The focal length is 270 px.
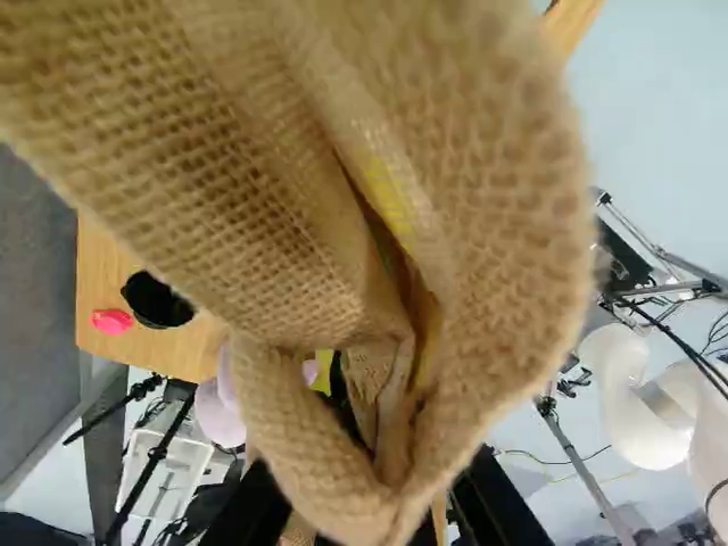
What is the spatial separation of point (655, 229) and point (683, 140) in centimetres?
40.2

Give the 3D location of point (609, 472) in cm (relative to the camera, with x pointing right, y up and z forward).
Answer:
(221.4, -178.9, 250.5)

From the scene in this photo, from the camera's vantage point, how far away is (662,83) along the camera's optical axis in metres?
1.007

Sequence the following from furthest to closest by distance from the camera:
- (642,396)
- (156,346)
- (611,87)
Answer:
(611,87)
(156,346)
(642,396)

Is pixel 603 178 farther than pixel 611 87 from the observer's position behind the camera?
Yes

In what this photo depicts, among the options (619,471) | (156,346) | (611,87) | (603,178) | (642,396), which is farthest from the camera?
(619,471)

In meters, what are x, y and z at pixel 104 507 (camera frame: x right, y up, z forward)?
(-2.285, -1.898, 2.187)

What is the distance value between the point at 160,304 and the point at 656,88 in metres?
1.723

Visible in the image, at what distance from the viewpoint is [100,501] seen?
7.163 feet

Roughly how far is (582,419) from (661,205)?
5.333ft

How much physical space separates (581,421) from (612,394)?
6.834 ft

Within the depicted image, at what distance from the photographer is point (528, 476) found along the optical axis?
7.750ft

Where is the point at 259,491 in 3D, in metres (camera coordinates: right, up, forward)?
(-0.038, -0.069, 0.089)

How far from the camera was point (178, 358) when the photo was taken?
0.594 m

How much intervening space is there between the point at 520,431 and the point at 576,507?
1.738 metres

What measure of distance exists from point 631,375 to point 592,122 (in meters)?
1.037

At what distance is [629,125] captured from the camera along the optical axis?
1.077m

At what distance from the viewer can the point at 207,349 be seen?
1.920 ft

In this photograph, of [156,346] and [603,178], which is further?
[603,178]

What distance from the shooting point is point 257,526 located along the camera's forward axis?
0.083 metres

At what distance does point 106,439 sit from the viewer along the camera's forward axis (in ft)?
5.950

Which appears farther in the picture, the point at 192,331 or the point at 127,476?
the point at 127,476

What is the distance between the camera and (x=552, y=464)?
2.293 m
